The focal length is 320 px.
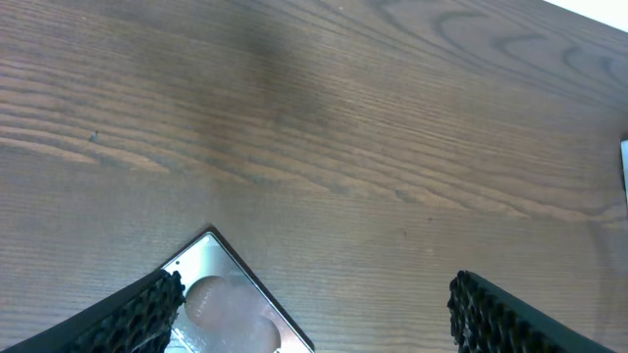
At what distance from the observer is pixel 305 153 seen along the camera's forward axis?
0.34 metres

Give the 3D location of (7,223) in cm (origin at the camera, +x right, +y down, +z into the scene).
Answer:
(-25.1, 3.8, 25.6)

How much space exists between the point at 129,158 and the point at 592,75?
0.68m

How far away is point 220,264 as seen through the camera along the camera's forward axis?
29.6 centimetres

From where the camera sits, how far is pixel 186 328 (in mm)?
283

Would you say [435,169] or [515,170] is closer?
[435,169]

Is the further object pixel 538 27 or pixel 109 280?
pixel 538 27

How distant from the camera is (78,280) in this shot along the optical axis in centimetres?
26.5

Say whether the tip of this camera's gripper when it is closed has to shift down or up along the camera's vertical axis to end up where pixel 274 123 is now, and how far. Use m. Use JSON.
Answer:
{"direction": "up", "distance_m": 0.091}

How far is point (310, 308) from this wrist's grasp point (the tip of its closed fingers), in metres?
0.25

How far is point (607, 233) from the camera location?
0.47 m

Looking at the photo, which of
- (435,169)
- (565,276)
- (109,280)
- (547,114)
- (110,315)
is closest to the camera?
(110,315)

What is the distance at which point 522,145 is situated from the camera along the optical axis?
0.44 m

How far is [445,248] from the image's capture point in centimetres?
37.9

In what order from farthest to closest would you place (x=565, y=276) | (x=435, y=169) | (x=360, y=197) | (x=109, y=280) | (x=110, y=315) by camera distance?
(x=565, y=276), (x=435, y=169), (x=360, y=197), (x=109, y=280), (x=110, y=315)

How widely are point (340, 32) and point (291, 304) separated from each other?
310mm

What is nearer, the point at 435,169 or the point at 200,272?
the point at 200,272

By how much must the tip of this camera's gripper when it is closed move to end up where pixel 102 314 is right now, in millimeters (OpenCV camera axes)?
(-44, -5, -30)

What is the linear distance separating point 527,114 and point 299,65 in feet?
1.11

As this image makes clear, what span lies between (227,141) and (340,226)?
147 mm

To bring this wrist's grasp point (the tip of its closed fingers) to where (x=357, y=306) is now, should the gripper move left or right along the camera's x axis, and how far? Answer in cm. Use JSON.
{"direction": "right", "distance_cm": 4.4}

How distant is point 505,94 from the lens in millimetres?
449

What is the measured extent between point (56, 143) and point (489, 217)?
1.553 feet

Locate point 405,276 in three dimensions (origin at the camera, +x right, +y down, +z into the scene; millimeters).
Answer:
(100, 112, 358)

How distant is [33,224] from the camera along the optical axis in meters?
0.26

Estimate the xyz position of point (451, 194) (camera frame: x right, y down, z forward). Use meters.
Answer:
(0.167, 0.022, 0.393)
